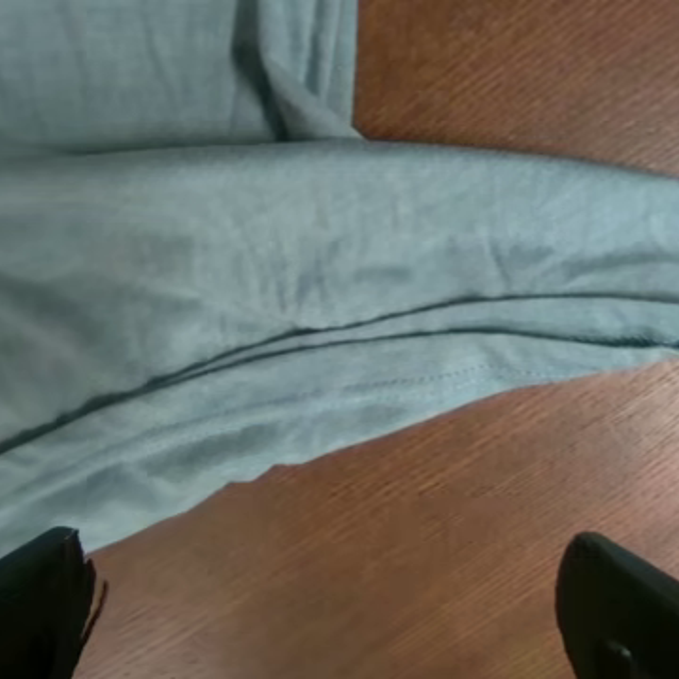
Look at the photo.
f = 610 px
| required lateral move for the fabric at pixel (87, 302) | Left. |
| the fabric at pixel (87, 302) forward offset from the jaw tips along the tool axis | 124 mm. |
